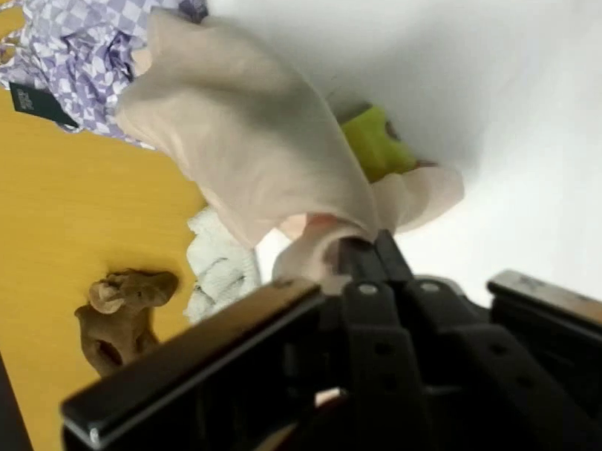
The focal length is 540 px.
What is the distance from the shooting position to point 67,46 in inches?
20.91

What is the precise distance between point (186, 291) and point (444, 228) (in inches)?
16.49

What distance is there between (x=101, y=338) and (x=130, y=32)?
0.441 metres

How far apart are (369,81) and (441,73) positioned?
46 mm

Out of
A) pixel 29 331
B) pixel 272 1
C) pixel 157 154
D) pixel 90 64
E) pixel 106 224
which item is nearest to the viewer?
pixel 272 1

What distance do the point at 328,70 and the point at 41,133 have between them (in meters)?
0.454

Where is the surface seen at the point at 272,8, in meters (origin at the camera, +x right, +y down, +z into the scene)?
(-0.019, -0.143, 0.355)

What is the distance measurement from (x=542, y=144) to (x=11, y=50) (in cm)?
57.9

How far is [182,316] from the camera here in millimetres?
749

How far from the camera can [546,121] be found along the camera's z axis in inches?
13.64

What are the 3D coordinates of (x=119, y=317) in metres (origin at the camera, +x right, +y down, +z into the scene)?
(-0.245, 0.125, 0.731)

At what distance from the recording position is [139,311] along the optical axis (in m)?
0.727

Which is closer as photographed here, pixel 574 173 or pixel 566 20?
pixel 566 20

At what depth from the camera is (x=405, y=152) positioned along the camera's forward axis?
1.220 feet

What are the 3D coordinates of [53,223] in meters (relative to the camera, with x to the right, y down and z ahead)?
(-0.342, -0.003, 0.737)

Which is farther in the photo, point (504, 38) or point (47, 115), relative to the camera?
point (47, 115)

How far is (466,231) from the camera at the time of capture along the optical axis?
15.74 inches

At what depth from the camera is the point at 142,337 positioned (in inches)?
30.33

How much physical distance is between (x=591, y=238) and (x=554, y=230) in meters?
0.023

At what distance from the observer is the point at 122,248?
72.0cm

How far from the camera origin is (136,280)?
2.317ft

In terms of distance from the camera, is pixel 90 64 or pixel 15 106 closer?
pixel 90 64

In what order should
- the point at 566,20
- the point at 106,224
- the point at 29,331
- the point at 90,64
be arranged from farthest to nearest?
the point at 29,331
the point at 106,224
the point at 90,64
the point at 566,20
